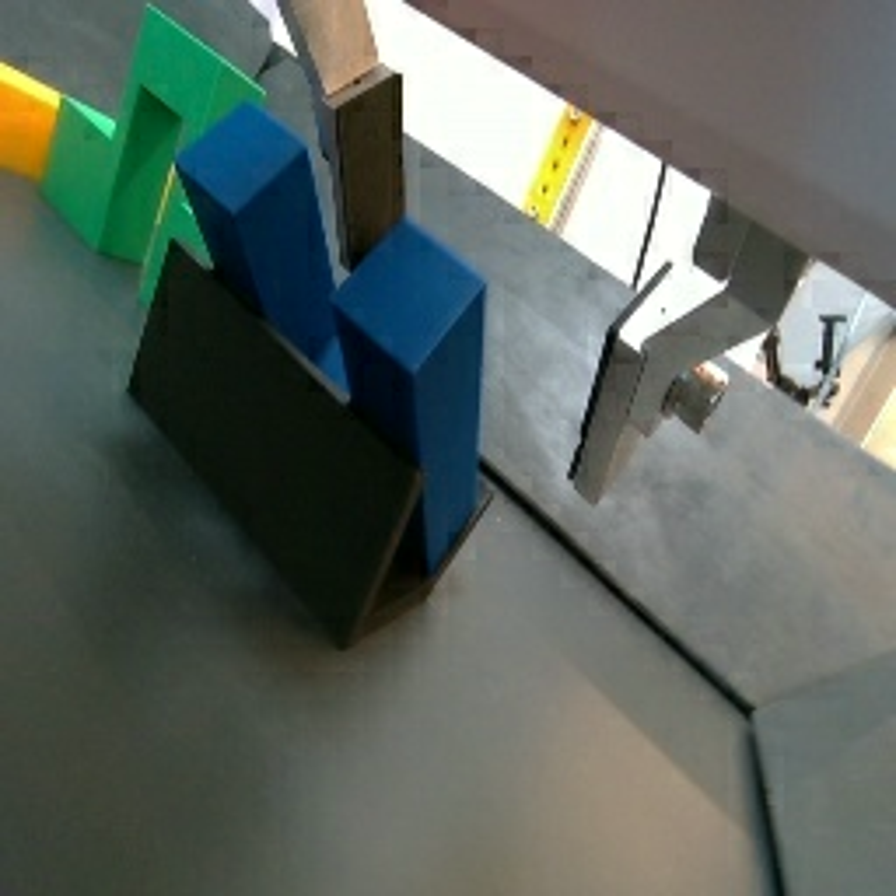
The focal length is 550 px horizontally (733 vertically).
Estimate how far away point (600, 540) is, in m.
0.368
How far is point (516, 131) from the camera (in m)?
1.066
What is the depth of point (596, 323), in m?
0.453
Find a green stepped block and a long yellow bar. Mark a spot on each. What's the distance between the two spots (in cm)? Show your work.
Green stepped block: at (106, 180), depth ≈ 29.1 cm
Long yellow bar: at (29, 110), depth ≈ 31.0 cm
Gap in the image plane ≈ 6.7 cm
Depth gap = 31.0 - 29.1 = 1.9 cm
Straight-line distance = sqrt(gap in the image plane^2 + depth gap^2) = sqrt(6.7^2 + 1.9^2) = 7.0 cm
